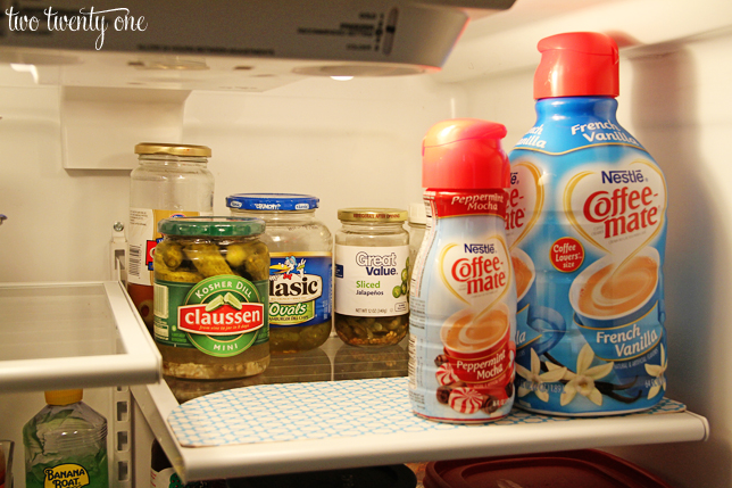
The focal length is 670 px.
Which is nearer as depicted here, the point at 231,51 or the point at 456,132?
the point at 231,51

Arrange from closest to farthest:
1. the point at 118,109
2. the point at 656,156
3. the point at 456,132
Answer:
the point at 456,132 → the point at 656,156 → the point at 118,109

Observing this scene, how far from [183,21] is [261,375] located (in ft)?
1.44

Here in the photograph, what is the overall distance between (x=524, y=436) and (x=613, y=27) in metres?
0.46

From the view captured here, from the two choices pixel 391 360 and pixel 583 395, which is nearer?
pixel 583 395

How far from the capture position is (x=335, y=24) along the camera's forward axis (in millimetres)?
523

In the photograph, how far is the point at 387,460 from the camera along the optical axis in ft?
1.90

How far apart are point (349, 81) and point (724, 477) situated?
77 centimetres

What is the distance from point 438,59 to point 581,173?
182 millimetres

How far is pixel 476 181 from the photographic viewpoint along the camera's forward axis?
0.62 m

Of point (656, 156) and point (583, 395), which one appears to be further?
point (656, 156)

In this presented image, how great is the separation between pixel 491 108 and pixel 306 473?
638mm

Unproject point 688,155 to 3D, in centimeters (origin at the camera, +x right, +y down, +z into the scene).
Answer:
(36, -10, 74)

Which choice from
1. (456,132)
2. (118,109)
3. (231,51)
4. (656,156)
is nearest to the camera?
(231,51)

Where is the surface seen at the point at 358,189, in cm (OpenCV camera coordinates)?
(-1, -9, 115)

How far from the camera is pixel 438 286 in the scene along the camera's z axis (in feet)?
2.04

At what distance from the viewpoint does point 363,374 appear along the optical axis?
2.68ft

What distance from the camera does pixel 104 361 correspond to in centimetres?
53

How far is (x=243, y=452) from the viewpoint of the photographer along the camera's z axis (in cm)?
56

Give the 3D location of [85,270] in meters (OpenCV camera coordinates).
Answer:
(-0.42, 0.04, 1.00)

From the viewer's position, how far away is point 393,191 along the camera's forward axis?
117 centimetres

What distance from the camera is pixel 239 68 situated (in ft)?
1.96

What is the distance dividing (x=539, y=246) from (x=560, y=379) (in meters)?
0.13
